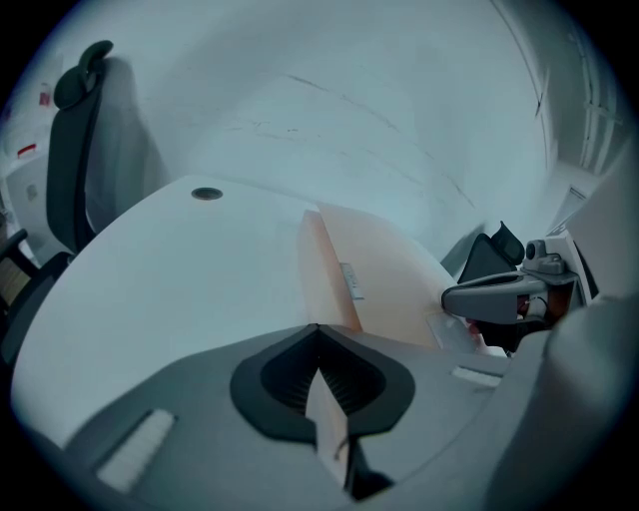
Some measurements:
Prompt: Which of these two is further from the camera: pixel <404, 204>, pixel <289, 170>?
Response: Pixel <404, 204>

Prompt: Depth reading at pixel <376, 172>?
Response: 42.8 centimeters

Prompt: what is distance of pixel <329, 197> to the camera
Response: 45.9 centimeters

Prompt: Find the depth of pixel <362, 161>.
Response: 40.2 centimeters

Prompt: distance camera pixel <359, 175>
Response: 42.8 centimeters

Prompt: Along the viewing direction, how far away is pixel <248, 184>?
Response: 38.8 centimeters

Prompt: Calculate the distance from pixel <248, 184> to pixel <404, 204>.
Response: 54.3 centimeters

